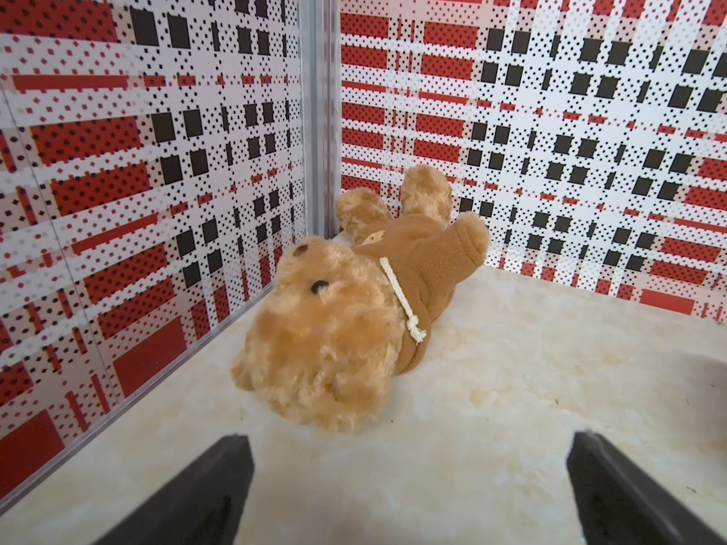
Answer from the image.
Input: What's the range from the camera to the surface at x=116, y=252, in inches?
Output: around 12.0 inches
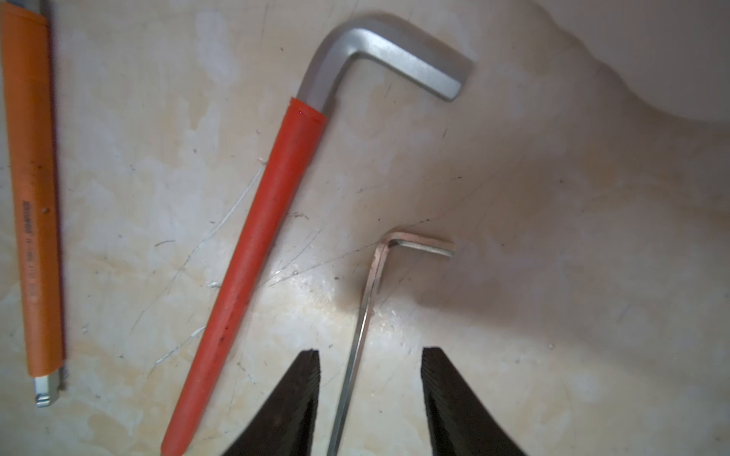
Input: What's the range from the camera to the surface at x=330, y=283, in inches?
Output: around 4.6 inches
